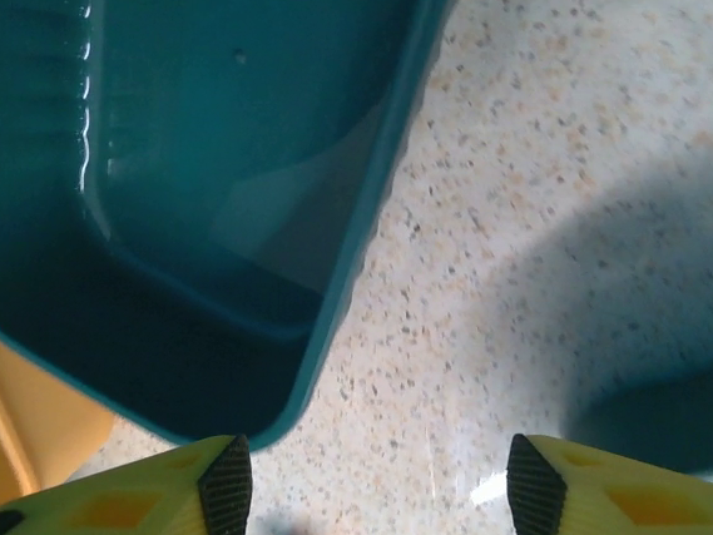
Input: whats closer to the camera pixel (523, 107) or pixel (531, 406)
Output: Pixel (523, 107).
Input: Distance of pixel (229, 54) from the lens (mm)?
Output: 184 mm.
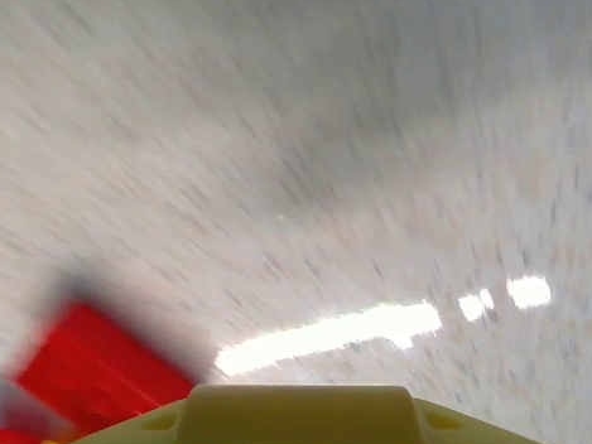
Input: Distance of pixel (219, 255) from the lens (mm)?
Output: 177 mm.
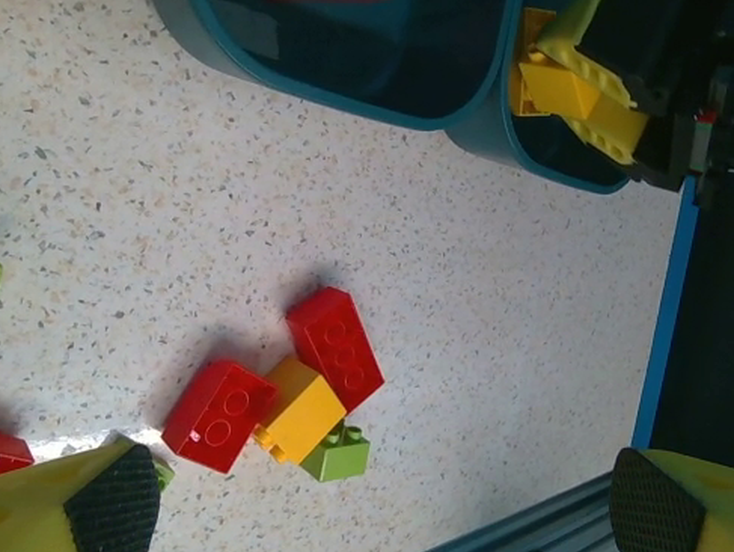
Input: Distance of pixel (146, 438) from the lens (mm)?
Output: 279 mm.
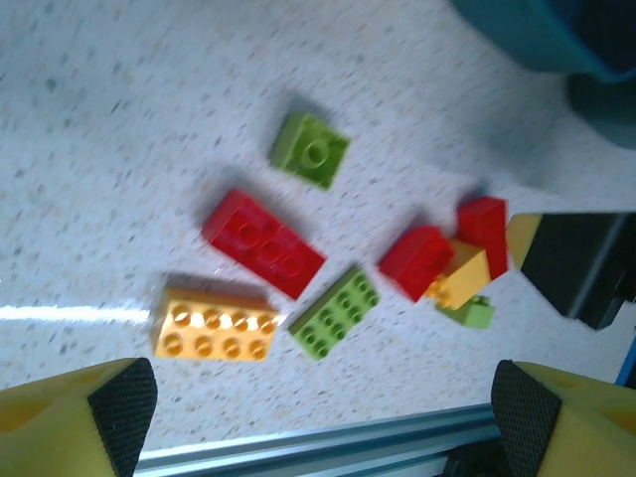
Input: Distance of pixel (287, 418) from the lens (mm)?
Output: 275 mm.
